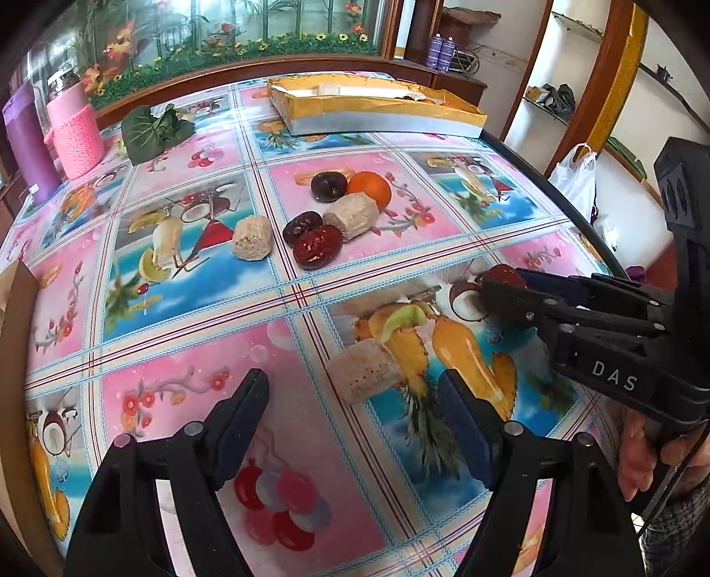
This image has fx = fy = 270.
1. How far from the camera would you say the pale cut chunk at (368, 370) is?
About 10.4 cm.
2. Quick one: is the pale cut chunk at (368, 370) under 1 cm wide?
Nope.
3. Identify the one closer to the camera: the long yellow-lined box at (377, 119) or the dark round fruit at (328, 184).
The dark round fruit.
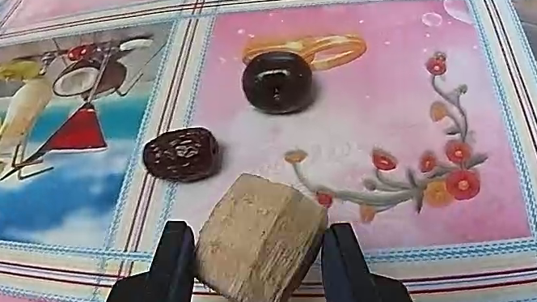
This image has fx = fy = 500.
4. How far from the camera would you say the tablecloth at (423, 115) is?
About 18.0 cm.
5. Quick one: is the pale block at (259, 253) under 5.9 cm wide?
Yep.
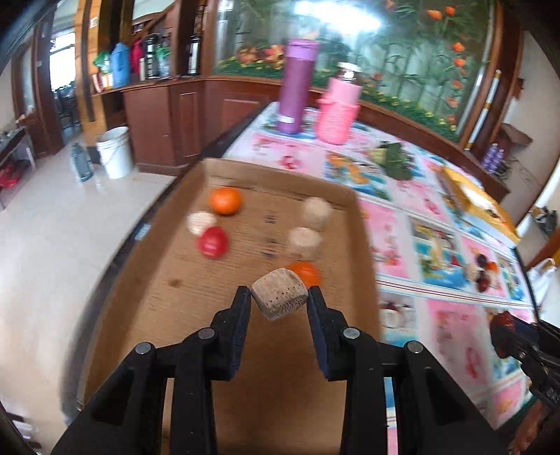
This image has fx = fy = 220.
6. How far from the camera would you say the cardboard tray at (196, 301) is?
About 17.2 cm.
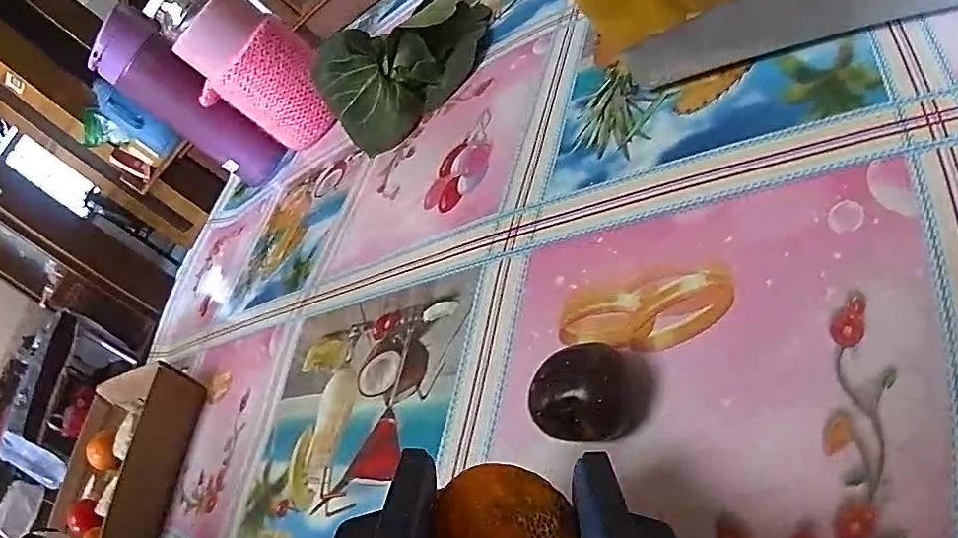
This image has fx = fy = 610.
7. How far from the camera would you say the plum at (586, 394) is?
About 13.9 cm.
